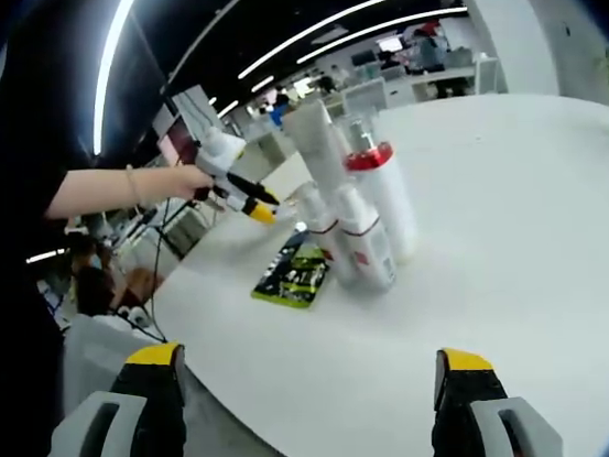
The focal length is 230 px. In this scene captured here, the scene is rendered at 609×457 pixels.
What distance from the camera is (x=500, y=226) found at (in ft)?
0.66

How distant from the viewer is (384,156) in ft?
0.60

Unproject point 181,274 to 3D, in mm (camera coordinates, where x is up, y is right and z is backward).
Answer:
(-116, -316, -528)

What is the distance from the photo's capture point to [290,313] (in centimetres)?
26.2

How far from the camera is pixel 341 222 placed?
193mm

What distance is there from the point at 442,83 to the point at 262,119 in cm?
258.1

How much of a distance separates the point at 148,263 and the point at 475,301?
6.203 feet

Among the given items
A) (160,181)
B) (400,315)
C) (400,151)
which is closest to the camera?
(400,315)

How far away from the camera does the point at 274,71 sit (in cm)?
417.4

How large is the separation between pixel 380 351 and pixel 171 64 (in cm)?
467.3

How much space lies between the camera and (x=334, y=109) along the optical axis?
2.41 meters

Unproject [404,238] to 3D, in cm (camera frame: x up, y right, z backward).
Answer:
(-0.9, 10.1, -21.9)

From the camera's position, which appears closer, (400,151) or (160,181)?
(160,181)

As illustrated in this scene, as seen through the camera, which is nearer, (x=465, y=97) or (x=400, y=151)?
(x=400, y=151)

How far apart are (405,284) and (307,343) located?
11.7 centimetres

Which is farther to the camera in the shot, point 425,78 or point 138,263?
point 425,78

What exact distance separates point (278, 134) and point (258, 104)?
220.9cm

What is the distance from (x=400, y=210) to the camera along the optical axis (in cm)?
20.5

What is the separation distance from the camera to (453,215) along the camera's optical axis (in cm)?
25.8

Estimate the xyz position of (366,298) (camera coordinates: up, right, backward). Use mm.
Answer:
(-73, 65, -229)

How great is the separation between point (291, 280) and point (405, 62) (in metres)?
3.87

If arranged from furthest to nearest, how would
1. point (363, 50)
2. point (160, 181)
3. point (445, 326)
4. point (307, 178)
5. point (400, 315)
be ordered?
point (363, 50) → point (307, 178) → point (160, 181) → point (400, 315) → point (445, 326)

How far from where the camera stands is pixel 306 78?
426.7 cm
